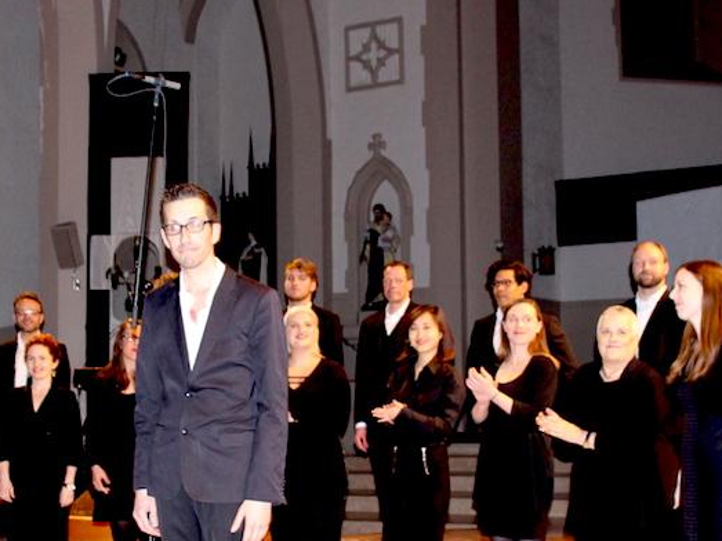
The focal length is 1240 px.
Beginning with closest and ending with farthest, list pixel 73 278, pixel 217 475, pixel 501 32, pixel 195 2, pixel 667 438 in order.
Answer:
pixel 217 475 → pixel 667 438 → pixel 73 278 → pixel 501 32 → pixel 195 2

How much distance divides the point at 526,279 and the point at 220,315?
6.80 feet

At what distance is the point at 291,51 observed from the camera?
1319 centimetres

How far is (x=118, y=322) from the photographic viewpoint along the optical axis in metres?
14.0

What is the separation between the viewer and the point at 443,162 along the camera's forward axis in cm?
1266

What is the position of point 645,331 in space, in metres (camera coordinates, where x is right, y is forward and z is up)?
(1.39, 6.07, -0.30)

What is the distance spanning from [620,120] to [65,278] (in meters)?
6.62

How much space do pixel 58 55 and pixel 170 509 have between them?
822 centimetres

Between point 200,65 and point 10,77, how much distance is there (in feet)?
11.1

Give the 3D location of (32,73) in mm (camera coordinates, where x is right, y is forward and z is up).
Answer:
(-3939, 15012, 2352)

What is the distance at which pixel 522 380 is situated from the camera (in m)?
4.89

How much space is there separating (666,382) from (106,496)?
8.80 feet

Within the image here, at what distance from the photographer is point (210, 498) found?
3.45 m

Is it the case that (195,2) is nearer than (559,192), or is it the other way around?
(559,192)

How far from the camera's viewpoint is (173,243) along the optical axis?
138 inches

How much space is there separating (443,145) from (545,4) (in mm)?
2539

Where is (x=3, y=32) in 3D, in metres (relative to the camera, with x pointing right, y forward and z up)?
(-4.15, 14.55, 2.76)

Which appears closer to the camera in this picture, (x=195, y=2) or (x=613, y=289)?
(x=613, y=289)

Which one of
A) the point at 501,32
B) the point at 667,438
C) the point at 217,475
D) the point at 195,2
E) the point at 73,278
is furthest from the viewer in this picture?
the point at 195,2

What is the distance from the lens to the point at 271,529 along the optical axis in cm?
588

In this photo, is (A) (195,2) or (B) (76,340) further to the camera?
(A) (195,2)

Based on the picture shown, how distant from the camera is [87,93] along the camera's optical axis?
11.2 meters

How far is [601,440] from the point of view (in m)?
4.60
